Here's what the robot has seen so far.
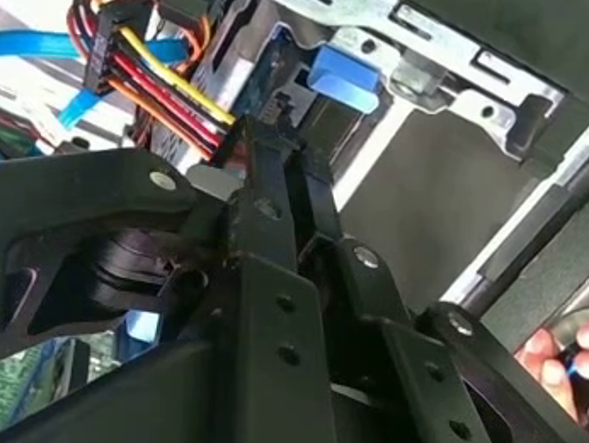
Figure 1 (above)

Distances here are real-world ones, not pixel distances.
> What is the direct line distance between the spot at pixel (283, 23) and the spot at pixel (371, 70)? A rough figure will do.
1 in.
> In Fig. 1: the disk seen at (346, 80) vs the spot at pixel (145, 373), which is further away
The disk seen at (346, 80).
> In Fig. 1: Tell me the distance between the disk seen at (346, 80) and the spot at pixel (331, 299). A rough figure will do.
2 in.
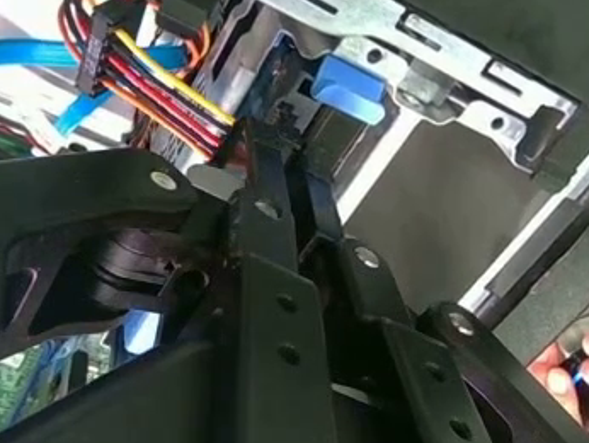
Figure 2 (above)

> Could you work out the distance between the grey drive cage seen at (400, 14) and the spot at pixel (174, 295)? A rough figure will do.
3 in.
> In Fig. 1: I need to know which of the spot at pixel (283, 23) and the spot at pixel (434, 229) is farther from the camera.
The spot at pixel (434, 229).
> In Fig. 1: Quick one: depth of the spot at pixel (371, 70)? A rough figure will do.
6 in.
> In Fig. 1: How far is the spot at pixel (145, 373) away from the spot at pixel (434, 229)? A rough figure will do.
7 in.
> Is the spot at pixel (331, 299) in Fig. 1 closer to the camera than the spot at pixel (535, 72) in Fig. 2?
Yes.
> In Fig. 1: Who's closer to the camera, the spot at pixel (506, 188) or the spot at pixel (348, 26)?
The spot at pixel (348, 26).
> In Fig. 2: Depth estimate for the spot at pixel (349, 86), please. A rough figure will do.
6 in.
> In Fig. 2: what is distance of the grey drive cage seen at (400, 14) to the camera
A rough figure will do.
5 in.
